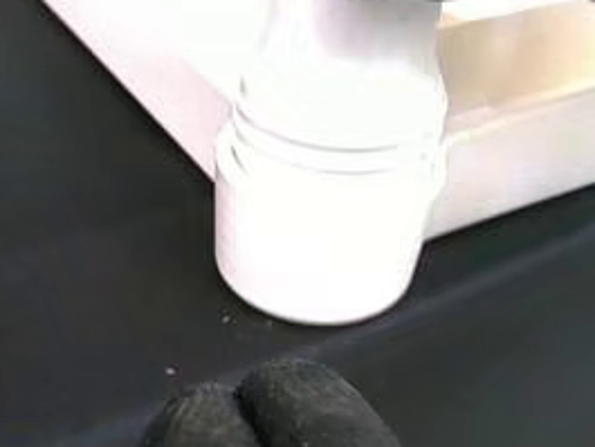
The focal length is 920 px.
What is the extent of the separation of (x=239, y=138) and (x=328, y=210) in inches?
1.16

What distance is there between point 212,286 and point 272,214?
0.04 meters

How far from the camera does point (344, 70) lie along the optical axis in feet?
0.70

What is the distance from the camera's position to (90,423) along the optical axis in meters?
0.22

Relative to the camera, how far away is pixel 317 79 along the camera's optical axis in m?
0.22

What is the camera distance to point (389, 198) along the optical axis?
0.23 meters

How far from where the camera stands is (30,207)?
281 mm

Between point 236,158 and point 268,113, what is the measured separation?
0.063 ft

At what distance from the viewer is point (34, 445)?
0.694 feet

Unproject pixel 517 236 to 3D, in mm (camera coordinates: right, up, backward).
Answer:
(66, -5, -290)

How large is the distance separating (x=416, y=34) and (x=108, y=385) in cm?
11.2

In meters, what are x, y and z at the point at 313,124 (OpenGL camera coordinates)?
(0.003, 0.023, -0.219)

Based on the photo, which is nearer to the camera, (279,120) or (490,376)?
(279,120)

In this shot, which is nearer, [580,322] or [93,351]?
[93,351]

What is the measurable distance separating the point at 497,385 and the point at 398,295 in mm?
67

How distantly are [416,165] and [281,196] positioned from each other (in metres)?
0.03

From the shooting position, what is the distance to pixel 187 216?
286 mm

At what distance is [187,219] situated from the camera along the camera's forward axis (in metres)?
0.28

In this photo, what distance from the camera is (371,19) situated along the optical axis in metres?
0.20

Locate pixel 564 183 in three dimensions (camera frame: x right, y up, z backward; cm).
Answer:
(8.3, 1.2, -30.2)

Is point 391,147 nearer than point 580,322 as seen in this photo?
Yes
